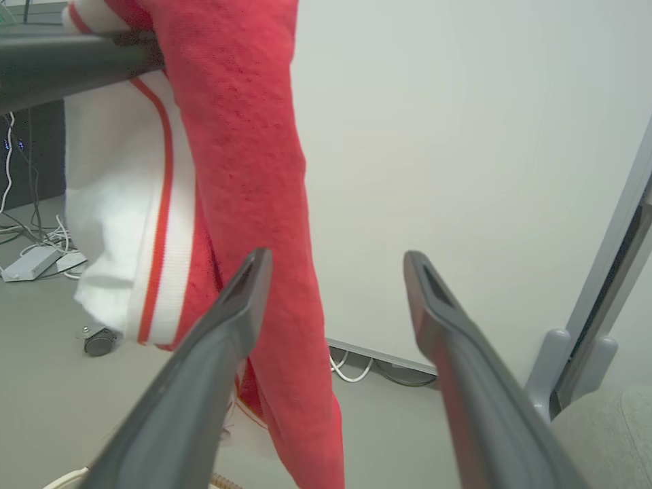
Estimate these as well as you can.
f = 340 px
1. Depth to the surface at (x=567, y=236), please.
52.6 cm.
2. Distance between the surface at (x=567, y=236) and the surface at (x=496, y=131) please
21.3 cm.
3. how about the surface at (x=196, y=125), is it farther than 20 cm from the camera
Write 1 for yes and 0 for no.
0
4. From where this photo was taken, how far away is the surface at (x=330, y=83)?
56.3 cm.
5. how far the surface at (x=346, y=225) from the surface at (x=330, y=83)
25.4 cm.
